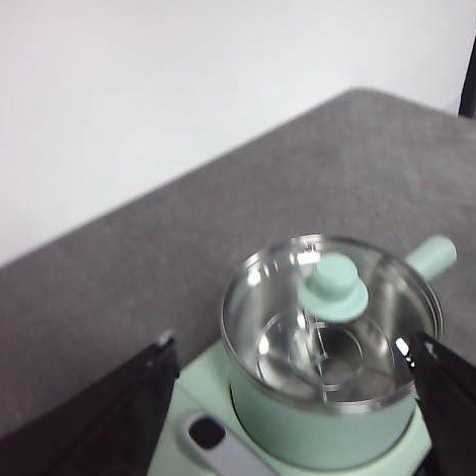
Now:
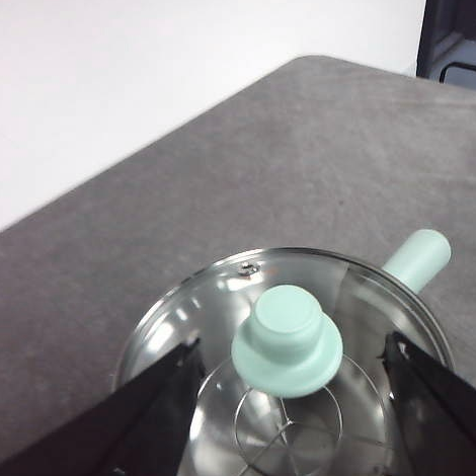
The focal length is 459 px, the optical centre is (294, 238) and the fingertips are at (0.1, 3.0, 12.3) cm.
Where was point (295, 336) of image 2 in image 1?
[339, 283]
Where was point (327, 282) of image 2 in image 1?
[362, 263]
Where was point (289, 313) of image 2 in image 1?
[338, 270]
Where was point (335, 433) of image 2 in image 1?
[354, 367]
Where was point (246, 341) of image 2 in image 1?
[307, 288]
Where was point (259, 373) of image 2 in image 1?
[314, 305]
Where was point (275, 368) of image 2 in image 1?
[323, 303]
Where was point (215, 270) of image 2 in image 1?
[290, 245]
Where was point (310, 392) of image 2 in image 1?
[344, 320]
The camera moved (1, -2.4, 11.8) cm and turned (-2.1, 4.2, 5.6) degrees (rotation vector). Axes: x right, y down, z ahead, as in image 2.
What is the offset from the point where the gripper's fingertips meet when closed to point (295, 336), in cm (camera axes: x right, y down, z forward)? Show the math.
Match in image 1: (339, 283)
Lens distortion: small
Corrected for the turn = (339, 283) rotated by (2.1, -4.2, -5.6) degrees = (309, 263)
Parallax in y = 263 - 336 = -73 px
Pixels from centre = 263 - 238 = 25 px
Depth = (focal length * move down - pixels from centre * move ahead) / parallax = (459 * (-2.4) - 25 * 11.8) / (-73) = (-1101.6 - 295) / (-73) = -1396.6 / (-73) = 19.1 cm
Right of the camera = (x - centre x) * depth / focal length = (295 - 294) * 19.1 / 459 = 0.0 cm
Down from the camera = (y - centre y) * depth / focal length = (336 - 238) * 19.1 / 459 = 4.1 cm
From the fingertips = (right, down, depth) - fingertips = (0.0, 4.1, 19.1) - (0.1, 3.0, 12.3) = (-0.1, 1.1, 6.8) cm
Between the fingers? no
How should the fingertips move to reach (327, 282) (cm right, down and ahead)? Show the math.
Match in image 1: (362, 263)
Lens distortion: small
Corrected for the turn = (362, 263) rotated by (2.1, -4.2, -5.6) degrees = (329, 241)
Parallax in y = 241 - 282 = -41 px
Pixels from centre = 241 - 238 = 3 px
Depth = (focal length * move down - pixels from centre * move ahead) / parallax = (459 * (-2.4) - 3 * 11.8) / (-41) = (-1101.6 - 35.4) / (-41) = -1137 / (-41) = 27.7 cm
Right of the camera = (x - centre x) * depth / focal length = (327 - 294) * 27.7 / 459 = 2.0 cm
Down from the camera = (y - centre y) * depth / focal length = (282 - 238) * 27.7 / 459 = 2.7 cm
From the fingertips = (right, down, depth) - fingertips = (2.0, 2.7, 27.7) - (0.1, 3.0, 12.3) = (1.9, -0.3, 15.4) cm
Between the fingers? no
